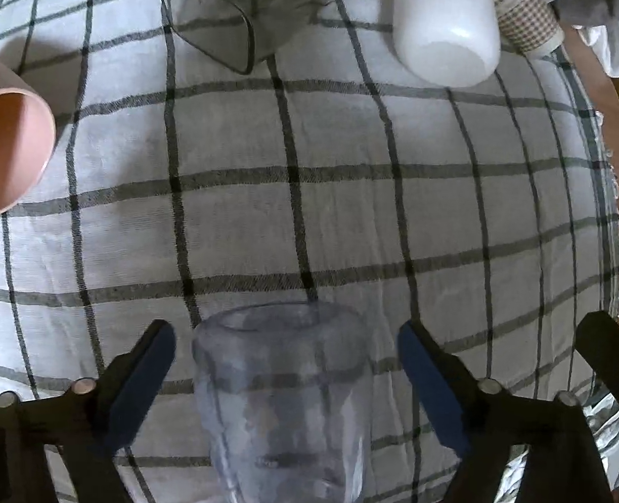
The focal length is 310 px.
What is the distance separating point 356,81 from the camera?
0.16 m

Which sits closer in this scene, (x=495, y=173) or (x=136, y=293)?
(x=136, y=293)

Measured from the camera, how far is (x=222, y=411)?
5.36 inches

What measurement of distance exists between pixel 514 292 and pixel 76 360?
0.903ft

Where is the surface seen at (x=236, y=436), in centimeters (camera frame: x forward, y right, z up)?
(13.5, -3.5, -9.4)

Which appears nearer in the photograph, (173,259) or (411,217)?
(173,259)

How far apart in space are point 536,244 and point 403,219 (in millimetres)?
117

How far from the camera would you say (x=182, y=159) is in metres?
0.14

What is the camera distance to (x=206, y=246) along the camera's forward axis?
0.14 metres

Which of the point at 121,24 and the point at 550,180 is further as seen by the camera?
the point at 550,180

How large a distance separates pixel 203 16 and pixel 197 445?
25.3cm

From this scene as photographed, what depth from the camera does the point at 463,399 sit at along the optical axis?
2.77 inches

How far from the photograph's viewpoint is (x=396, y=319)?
0.529 feet

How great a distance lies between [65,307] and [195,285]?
0.08m

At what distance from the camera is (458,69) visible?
13.7cm

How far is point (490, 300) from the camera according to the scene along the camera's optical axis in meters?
0.17

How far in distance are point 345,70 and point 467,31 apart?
75 mm

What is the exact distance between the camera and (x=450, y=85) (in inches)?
6.12

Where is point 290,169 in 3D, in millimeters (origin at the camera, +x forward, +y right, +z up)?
(151, -9, 41)

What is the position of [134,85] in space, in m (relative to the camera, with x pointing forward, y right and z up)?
(0.135, -0.097, 0.093)

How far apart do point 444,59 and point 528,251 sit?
0.14 metres
